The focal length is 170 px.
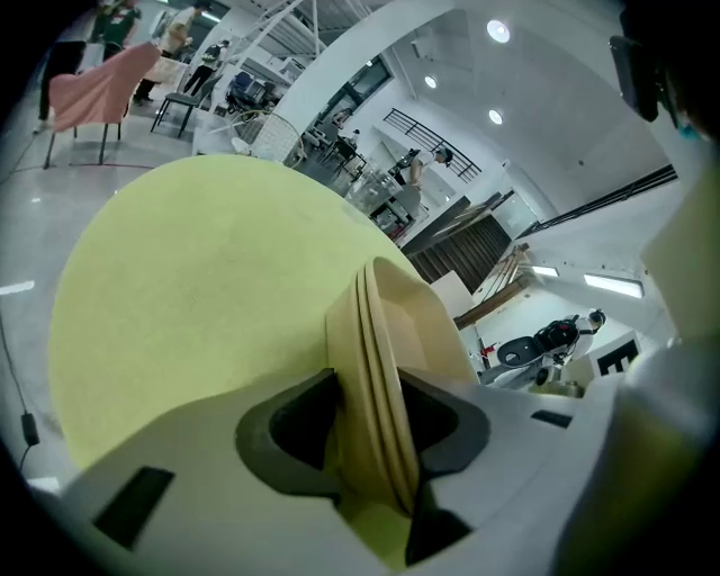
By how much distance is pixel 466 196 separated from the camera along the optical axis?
195.1cm

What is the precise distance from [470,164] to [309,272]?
7.311 m

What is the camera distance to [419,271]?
8.417 feet

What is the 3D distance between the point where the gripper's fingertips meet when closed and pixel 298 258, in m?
0.119

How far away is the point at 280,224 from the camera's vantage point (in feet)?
0.565

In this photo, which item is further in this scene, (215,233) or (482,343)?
(482,343)

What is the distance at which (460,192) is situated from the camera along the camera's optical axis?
1977 millimetres

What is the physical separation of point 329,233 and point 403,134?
7775 millimetres

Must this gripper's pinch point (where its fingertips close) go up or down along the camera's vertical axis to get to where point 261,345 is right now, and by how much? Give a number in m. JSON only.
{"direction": "up", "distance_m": 0.019}

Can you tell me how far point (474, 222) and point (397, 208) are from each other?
3103 mm

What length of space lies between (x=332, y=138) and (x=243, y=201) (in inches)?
146.83

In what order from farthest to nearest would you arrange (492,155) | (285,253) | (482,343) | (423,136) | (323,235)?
(423,136) > (492,155) > (482,343) > (323,235) > (285,253)

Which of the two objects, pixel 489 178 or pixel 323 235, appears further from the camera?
pixel 489 178

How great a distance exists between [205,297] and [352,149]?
397.5cm

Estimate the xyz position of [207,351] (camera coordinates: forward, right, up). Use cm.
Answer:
(6.5, -7.6, -3.2)

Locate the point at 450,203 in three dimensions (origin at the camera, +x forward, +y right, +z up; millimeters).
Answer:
(2065, 1270, 1195)

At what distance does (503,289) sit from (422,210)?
1.630 m

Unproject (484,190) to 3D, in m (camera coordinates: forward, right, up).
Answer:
(2.288, 2.135, 1.678)

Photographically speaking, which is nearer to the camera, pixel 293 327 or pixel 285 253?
pixel 293 327

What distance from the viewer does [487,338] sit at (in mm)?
3380

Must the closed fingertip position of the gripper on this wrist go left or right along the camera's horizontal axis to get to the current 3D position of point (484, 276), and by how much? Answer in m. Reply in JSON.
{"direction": "right", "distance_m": 2.527}

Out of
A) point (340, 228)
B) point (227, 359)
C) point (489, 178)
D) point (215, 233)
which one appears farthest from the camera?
point (489, 178)

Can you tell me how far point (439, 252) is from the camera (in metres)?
2.886

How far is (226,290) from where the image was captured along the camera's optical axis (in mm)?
91

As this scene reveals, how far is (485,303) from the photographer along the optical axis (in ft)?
6.610

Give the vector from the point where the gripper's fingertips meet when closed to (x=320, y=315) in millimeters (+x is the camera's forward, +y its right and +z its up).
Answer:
(27, -41, 31)

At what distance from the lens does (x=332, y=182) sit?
272.9 centimetres
